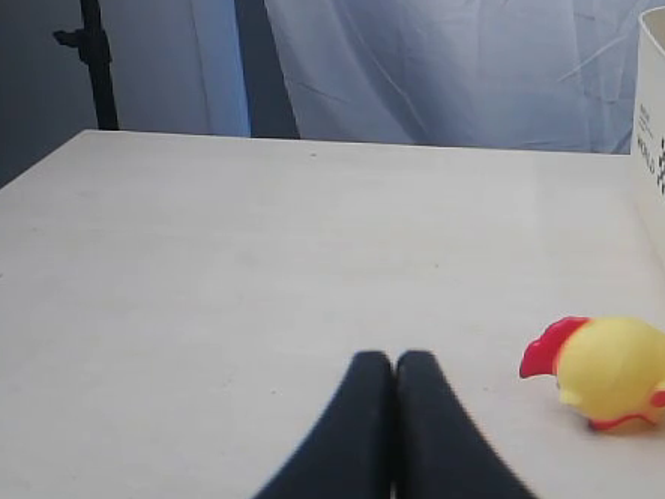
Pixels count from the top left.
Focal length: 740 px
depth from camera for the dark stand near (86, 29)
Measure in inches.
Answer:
32.1 in
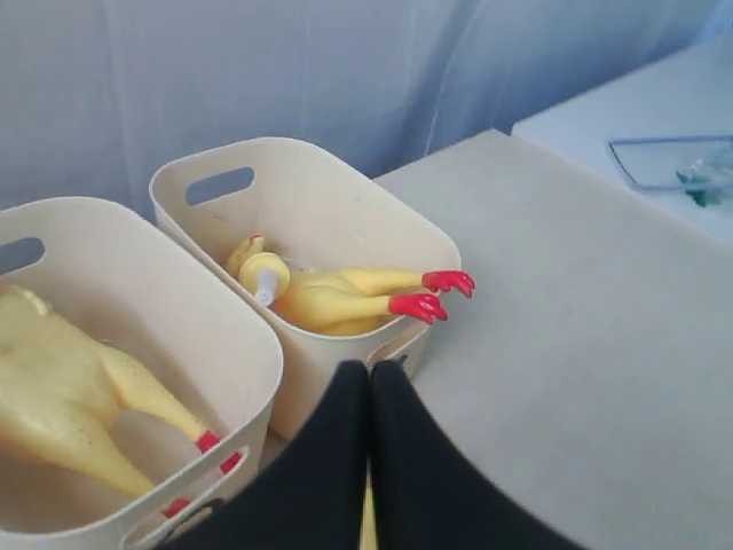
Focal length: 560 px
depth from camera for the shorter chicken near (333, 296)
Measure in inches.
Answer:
17.0 in
